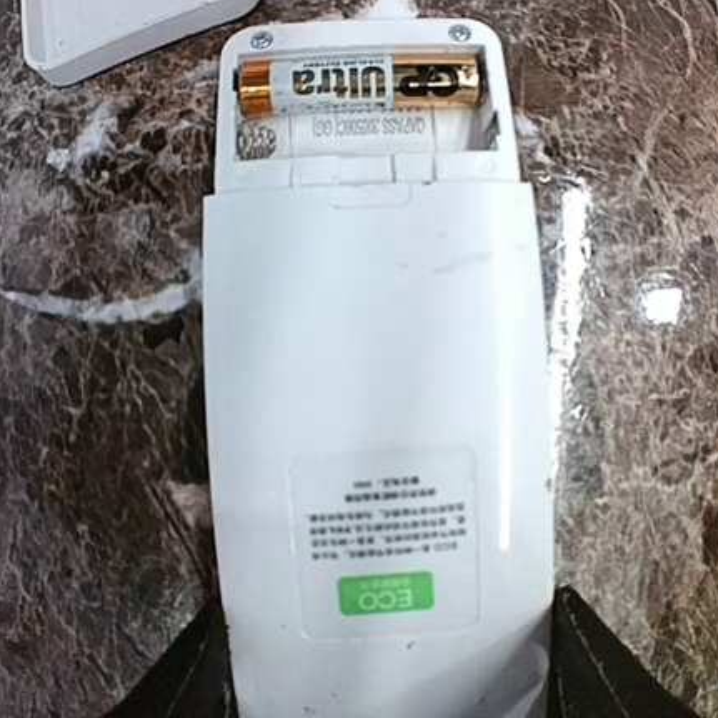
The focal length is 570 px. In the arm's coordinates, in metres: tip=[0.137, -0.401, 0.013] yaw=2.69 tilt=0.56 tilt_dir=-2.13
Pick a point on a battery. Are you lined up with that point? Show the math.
Battery: at (337, 80)
Going straight down, the gripper lands at: (394, 623)
Gap right in the image ≈ -0.009 m
Gap up in the image ≈ 0.096 m
Image right, in the arm's axes = (cos(yaw), sin(yaw)) = (cos(2.69), sin(2.69)) = (-0.900, 0.436)
Image up, in the arm's axes = (-sin(yaw), cos(yaw)) = (-0.436, -0.900)
Move = gap right × image right + gap up × image up = -0.009 × (-0.900, 0.436) + 0.096 × (-0.436, -0.900) = (-0.034, -0.090) m
New position = tip + move = (0.137, -0.401) + (-0.034, -0.090) = (0.103, -0.491) m
Distance to move = √((-0.034)² + (-0.090)²) = 0.096 m
Lined up (within 0.02 m)? 0.096 ≥ 0.02, so no
